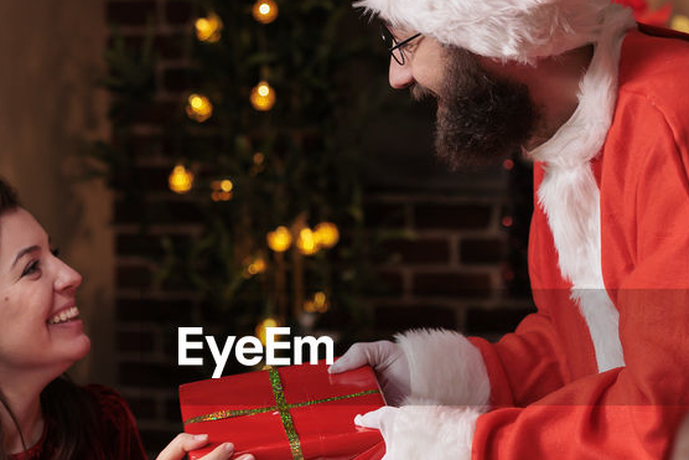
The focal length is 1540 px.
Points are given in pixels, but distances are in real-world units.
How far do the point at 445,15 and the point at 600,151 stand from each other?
0.23 metres

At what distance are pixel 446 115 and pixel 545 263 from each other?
23 centimetres

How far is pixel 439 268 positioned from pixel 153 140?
0.79 metres

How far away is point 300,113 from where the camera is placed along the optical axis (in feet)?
12.1

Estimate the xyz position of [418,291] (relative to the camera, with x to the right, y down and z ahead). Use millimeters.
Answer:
(188, 158, 3902)

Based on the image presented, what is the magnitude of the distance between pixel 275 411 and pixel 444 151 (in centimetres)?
43

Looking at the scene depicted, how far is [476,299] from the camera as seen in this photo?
3.87 m

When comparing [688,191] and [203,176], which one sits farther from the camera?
[203,176]

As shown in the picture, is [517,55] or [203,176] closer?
[517,55]

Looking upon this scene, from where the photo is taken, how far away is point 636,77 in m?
1.66

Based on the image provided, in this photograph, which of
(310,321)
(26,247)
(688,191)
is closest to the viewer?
(688,191)

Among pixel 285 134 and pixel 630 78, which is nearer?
pixel 630 78

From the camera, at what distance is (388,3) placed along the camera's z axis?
1.83 m

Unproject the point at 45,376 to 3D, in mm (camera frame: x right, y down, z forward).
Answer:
(-369, 180, 1896)

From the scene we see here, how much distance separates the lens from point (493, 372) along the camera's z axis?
1.92 metres

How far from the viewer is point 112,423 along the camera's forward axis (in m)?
2.06

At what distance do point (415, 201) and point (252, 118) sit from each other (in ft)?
1.59

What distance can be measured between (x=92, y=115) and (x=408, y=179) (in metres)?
0.82

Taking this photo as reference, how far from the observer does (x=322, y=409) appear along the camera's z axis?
5.13 ft

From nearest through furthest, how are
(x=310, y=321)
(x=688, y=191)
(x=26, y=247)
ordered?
1. (x=688, y=191)
2. (x=26, y=247)
3. (x=310, y=321)

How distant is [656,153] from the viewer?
1.54 metres

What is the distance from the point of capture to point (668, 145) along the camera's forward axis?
5.03ft

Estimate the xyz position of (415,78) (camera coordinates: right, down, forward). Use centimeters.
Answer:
(9, -18, 186)
